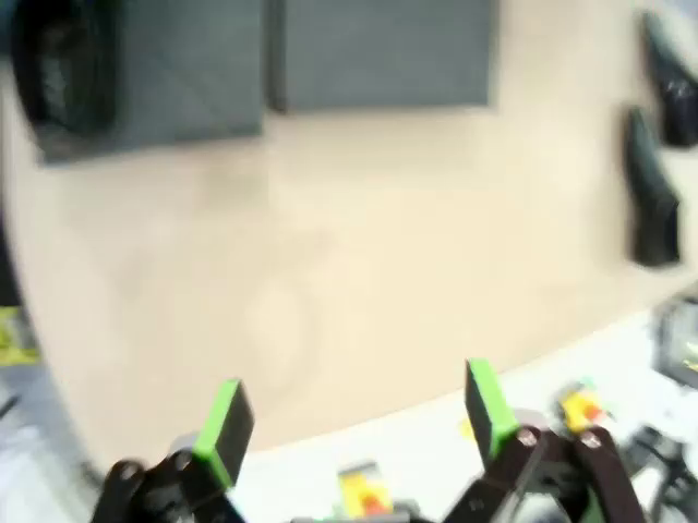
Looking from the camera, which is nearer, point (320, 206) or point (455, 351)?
point (320, 206)

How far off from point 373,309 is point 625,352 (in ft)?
2.413

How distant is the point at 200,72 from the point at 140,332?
0.263 m

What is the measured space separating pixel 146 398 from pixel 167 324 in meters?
0.094

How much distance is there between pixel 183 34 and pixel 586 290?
0.594 metres

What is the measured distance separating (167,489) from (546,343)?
548 millimetres

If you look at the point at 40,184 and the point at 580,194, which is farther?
the point at 580,194

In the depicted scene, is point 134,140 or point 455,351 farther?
point 455,351

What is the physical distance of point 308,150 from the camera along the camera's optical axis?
1.257ft

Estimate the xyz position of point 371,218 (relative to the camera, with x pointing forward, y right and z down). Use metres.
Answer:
(0.414, 0.021, -0.052)

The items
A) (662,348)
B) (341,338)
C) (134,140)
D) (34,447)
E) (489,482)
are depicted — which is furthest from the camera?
(34,447)

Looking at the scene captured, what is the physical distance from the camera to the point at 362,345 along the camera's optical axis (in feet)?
1.447

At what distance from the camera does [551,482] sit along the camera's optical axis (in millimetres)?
91

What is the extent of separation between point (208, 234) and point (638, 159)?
1.917 ft

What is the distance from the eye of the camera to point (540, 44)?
16.65 inches

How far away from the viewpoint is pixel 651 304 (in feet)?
1.921

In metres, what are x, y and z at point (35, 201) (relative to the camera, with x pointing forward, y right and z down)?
(0.315, -0.327, -0.070)

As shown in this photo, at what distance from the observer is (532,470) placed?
89 millimetres

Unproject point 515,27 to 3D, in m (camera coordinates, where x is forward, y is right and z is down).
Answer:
(0.410, 0.209, -0.306)

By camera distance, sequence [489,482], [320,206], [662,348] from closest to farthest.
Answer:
[489,482] < [320,206] < [662,348]

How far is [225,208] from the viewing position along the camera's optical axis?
0.374 meters

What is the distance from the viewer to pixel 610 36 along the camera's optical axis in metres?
0.450

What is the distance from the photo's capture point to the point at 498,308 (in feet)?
1.581
